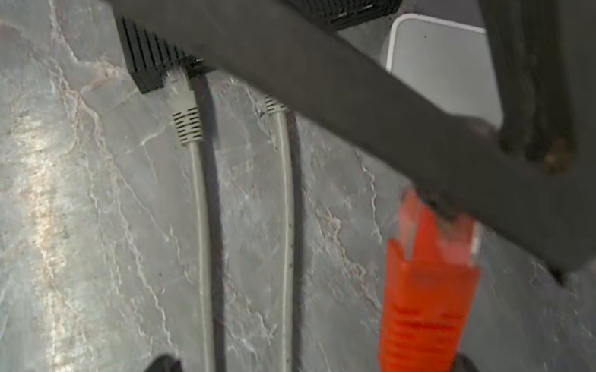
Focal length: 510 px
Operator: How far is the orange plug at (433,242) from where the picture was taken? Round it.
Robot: Roughly 8 cm.
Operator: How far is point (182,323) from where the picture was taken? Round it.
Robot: Roughly 24 cm.
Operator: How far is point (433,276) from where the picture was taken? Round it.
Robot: Roughly 9 cm.
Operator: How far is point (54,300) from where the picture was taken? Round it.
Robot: Roughly 24 cm.
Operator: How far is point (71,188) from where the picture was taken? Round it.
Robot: Roughly 25 cm.
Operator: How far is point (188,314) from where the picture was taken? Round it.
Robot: Roughly 24 cm.
